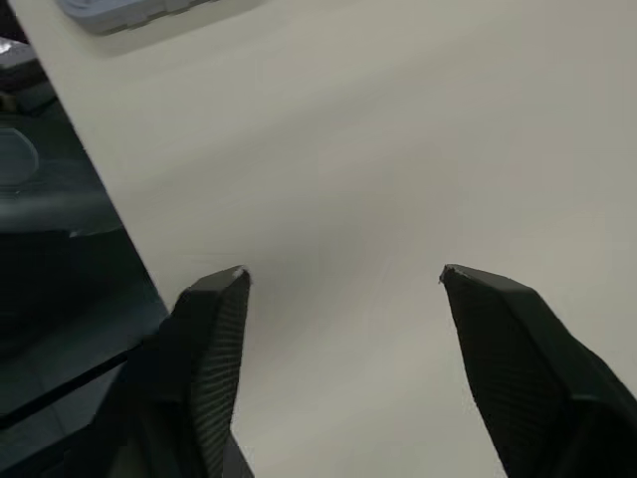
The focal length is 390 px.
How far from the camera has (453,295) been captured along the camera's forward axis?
9.8 cm

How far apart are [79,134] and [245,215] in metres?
0.102

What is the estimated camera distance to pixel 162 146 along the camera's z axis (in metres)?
0.216

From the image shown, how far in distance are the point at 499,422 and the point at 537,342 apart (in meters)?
0.021

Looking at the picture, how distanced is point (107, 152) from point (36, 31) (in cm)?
7.8

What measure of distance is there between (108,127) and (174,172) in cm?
4.4

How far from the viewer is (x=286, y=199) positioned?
0.223 m

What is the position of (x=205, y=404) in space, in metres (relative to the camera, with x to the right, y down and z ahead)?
(-0.019, 0.026, 0.064)

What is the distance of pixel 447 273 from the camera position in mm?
102

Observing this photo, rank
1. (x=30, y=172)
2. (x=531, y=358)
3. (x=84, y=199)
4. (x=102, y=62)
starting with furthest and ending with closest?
(x=84, y=199) → (x=30, y=172) → (x=102, y=62) → (x=531, y=358)

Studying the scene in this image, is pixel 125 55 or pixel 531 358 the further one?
pixel 125 55

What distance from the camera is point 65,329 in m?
0.832

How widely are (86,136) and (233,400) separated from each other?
0.194m

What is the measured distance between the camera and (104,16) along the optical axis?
0.206 meters

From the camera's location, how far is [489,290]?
0.077 m

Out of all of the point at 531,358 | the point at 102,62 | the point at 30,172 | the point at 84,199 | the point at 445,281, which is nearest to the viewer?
the point at 531,358

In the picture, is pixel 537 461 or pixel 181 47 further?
pixel 181 47

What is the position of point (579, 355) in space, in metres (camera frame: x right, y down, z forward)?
(0.042, 0.018, 0.062)

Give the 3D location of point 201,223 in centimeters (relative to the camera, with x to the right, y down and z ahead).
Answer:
(-6.7, -1.2, 21.6)

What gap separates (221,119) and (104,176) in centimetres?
7.2

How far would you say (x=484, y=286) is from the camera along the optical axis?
7.9 cm

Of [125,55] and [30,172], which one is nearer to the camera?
[125,55]

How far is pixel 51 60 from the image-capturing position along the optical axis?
0.691 ft
